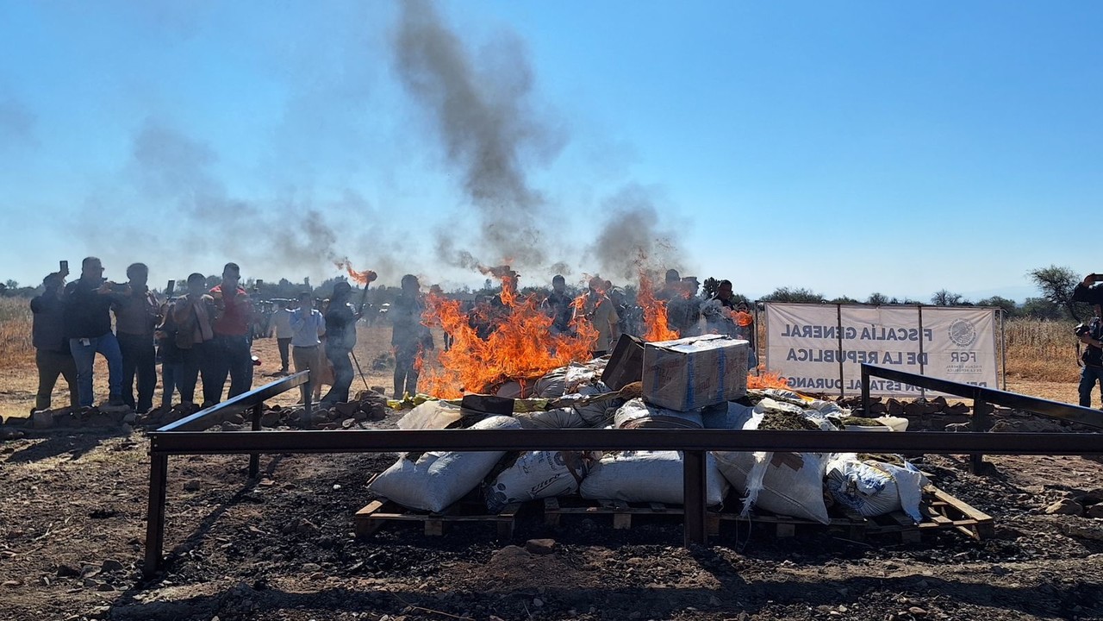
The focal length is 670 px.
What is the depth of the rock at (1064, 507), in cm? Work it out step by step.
Edges: (1044, 509), (1083, 509)
Actual size ~ 26.3 cm
Apparent size = 1083 - 1044 = 39 px
Depth = focal length * actual size / apparent size = 670 * 26.3 / 39 = 451.8 cm
